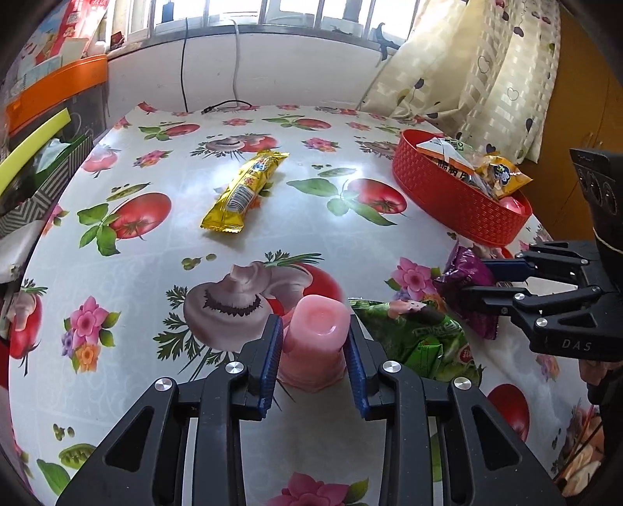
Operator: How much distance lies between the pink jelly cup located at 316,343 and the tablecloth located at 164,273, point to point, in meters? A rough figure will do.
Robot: about 0.12 meters
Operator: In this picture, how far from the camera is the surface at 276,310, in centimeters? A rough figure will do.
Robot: about 14 centimeters
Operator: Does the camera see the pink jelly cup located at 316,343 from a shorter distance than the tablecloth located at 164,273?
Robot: yes
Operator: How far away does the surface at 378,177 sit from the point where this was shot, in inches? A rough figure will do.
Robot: about 11 inches
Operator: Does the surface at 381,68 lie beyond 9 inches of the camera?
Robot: yes
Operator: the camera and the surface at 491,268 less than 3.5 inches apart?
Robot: no
